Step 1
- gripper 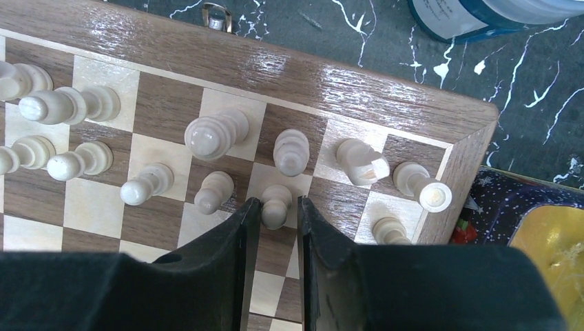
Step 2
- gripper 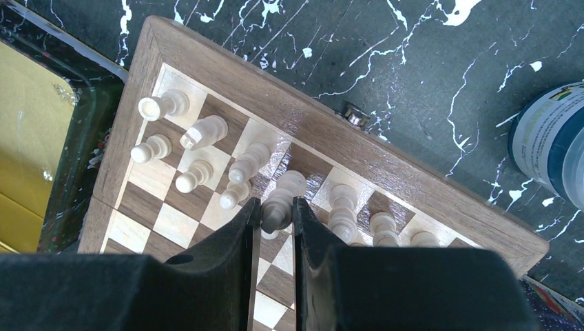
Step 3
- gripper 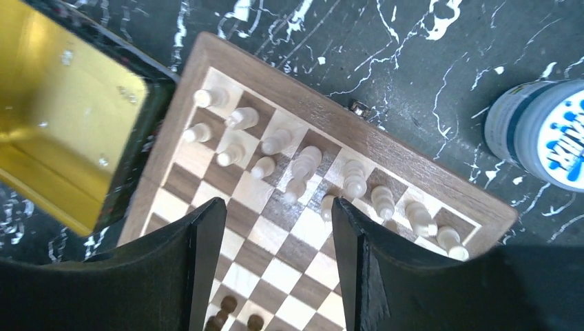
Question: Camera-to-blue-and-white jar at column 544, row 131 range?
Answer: 169 mm

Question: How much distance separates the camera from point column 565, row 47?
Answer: 214 mm

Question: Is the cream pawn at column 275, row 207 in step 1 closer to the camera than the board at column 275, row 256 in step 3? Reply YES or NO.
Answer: YES

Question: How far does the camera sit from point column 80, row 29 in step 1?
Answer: 134 mm

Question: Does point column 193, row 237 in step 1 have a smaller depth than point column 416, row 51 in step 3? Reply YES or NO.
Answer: YES

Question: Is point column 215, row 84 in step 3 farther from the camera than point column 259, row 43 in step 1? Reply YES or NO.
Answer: YES

